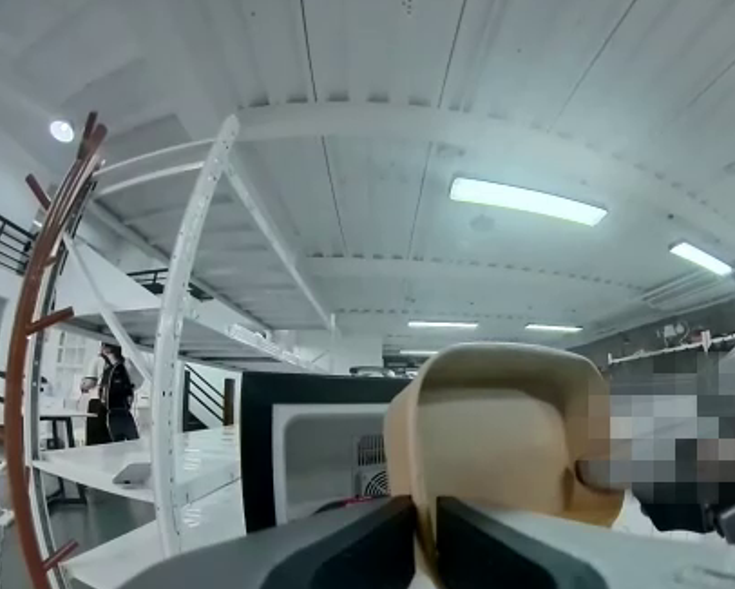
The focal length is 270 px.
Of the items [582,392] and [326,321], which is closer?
[582,392]

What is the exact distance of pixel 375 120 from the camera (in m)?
1.61

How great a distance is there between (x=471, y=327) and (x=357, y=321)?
2075mm

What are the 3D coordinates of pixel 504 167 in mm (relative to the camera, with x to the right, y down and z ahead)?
(982, -1007, 1896)

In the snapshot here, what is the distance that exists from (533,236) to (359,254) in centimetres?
199.6

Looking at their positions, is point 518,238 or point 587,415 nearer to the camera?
point 587,415

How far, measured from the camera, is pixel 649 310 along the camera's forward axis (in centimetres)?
317.5

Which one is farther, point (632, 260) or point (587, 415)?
point (632, 260)

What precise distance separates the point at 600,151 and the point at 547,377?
91.42 inches

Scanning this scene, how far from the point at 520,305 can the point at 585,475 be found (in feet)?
15.50

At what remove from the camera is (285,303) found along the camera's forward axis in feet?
6.26

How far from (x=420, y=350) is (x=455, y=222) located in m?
2.91

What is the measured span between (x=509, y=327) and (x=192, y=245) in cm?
491.6

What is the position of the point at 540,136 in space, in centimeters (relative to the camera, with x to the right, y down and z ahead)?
(108.4, -112.2, 155.9)

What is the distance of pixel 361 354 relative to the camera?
504.1 cm

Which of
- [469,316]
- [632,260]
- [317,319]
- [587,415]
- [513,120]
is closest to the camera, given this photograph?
[587,415]

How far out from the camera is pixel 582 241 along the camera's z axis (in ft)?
8.25

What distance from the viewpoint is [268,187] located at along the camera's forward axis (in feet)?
7.59

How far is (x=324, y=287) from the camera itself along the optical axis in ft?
13.82

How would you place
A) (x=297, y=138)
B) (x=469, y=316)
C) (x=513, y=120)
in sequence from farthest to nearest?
(x=469, y=316)
(x=297, y=138)
(x=513, y=120)

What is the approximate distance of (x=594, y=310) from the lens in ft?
12.80

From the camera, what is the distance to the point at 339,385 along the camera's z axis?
0.20m

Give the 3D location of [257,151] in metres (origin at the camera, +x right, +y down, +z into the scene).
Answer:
(-0.823, -1.078, 2.002)
